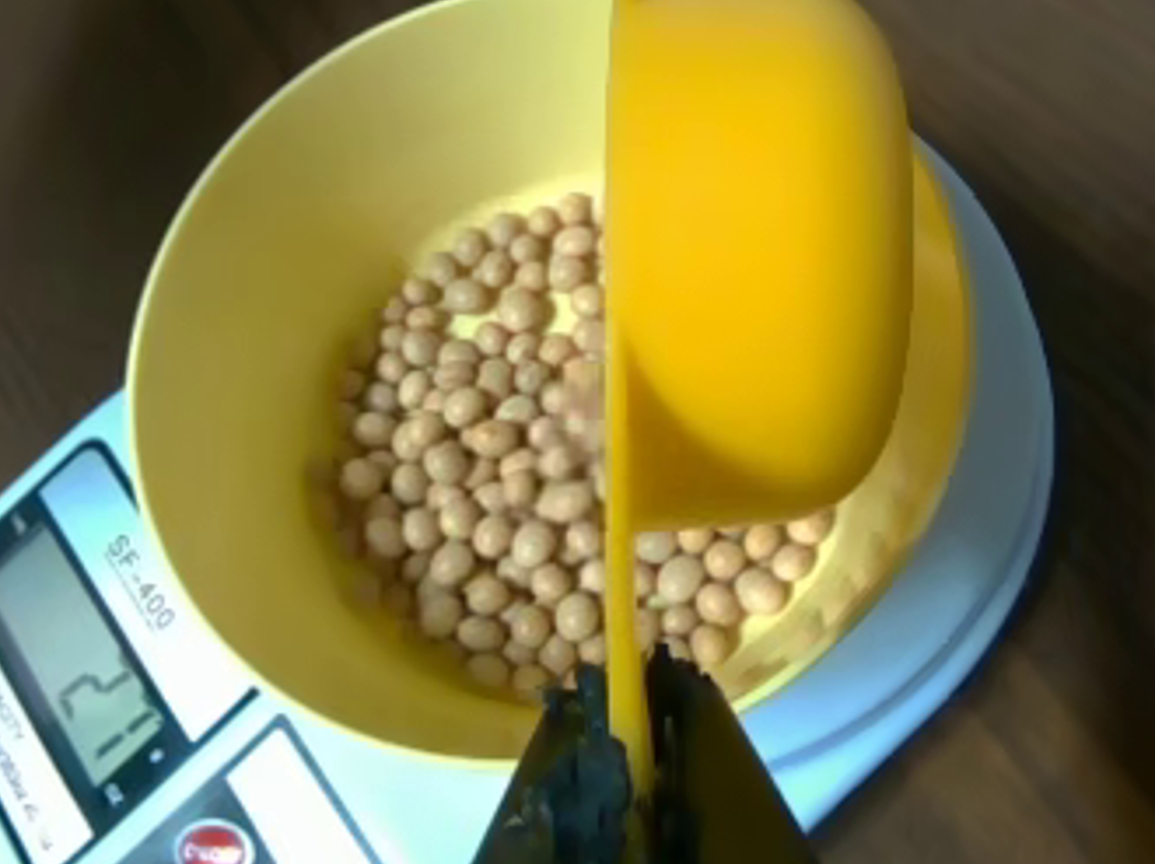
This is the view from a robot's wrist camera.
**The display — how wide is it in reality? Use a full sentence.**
To fit around the display, the fingers should spread 0.7 inches.

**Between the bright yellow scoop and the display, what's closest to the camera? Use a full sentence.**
Comparing the bright yellow scoop with the display, the nearer to the camera is the bright yellow scoop.

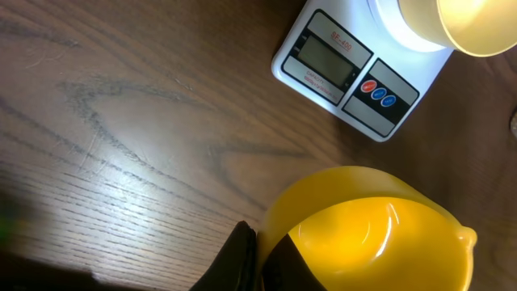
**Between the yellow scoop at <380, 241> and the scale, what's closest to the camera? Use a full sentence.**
Comparing the yellow scoop at <380, 241> with the scale, the nearer to the camera is the yellow scoop.

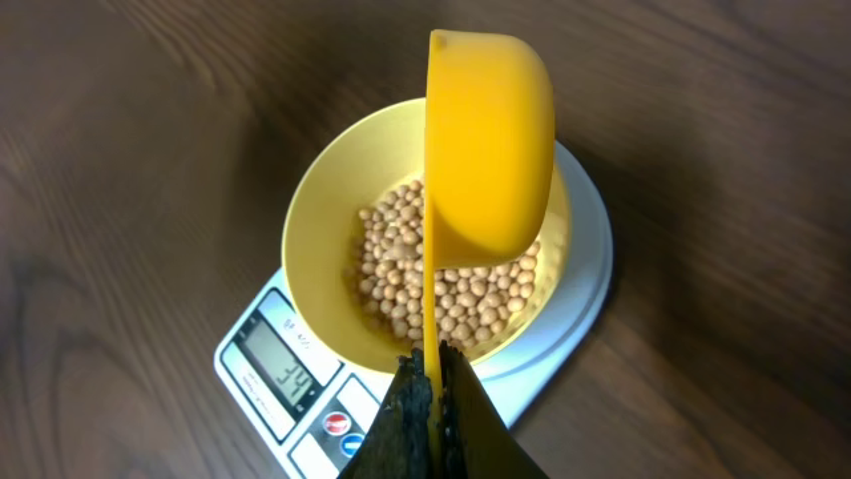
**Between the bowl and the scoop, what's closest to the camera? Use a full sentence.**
Comparing the bowl with the scoop, the nearer to the camera is the scoop.

